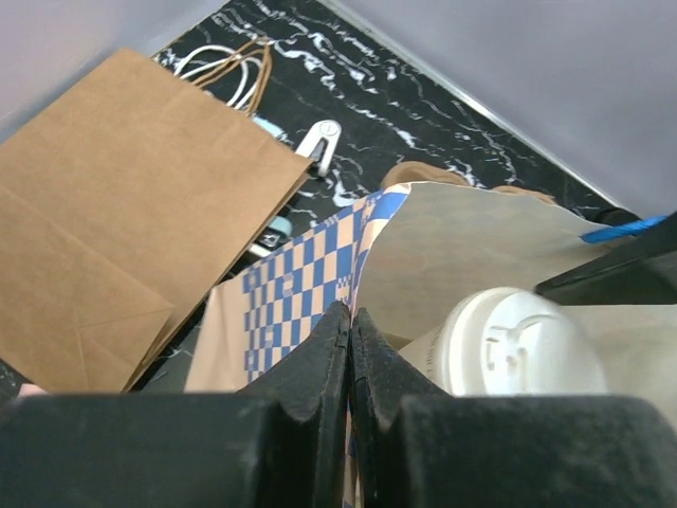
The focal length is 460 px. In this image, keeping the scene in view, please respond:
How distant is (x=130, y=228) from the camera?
430mm

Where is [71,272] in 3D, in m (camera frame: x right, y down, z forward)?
(-0.219, 0.015, 0.383)

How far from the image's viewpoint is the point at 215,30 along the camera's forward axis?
0.589 meters

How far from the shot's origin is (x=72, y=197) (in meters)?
0.438

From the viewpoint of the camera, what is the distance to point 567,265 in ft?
0.694

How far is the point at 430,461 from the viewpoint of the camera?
0.030m

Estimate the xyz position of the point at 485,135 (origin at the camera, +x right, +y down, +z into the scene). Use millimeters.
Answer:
(198, -159, 610)

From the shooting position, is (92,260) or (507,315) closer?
(507,315)

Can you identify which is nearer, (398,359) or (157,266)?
(398,359)

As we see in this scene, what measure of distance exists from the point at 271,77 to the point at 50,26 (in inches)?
9.21

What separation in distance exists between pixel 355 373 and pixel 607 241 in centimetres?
16.2

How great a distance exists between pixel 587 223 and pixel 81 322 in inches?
14.68

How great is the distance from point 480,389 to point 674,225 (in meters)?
0.098

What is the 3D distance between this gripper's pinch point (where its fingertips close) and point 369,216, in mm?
34

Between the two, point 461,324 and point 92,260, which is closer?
point 461,324

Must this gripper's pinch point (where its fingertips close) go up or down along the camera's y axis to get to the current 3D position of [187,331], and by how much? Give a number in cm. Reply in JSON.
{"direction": "down", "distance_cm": 5.5}

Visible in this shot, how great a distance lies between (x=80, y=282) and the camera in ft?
1.250

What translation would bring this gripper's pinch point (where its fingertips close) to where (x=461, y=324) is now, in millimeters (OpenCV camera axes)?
(50, 12, 49)

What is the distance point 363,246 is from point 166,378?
0.339 metres

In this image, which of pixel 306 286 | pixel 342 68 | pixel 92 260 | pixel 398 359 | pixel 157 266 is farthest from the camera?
pixel 342 68

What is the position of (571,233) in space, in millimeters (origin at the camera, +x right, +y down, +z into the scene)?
(104, -9, 198)

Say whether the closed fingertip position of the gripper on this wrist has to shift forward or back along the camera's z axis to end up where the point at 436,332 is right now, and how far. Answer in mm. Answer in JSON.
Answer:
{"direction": "forward", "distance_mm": 64}

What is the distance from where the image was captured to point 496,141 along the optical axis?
0.610m

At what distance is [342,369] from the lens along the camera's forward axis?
0.091m

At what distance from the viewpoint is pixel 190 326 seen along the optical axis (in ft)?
1.455

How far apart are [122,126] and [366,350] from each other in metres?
0.455

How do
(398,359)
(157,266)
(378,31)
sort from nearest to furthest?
(398,359) < (157,266) < (378,31)
